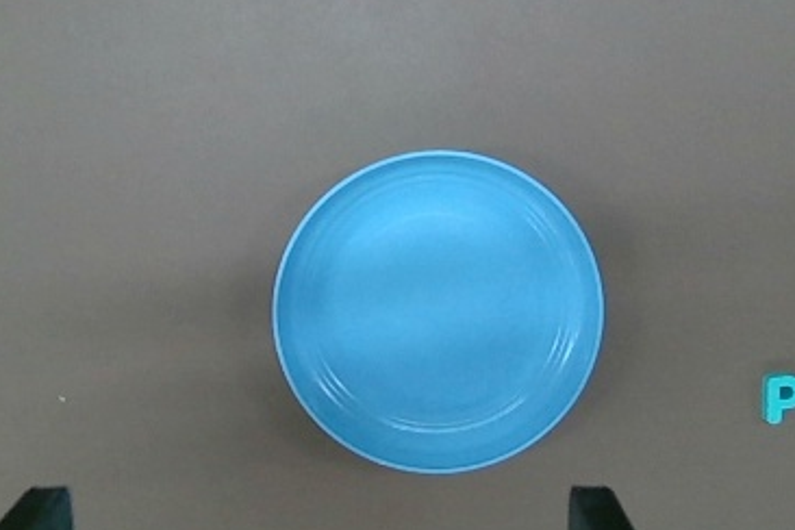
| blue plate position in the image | 439,313 |
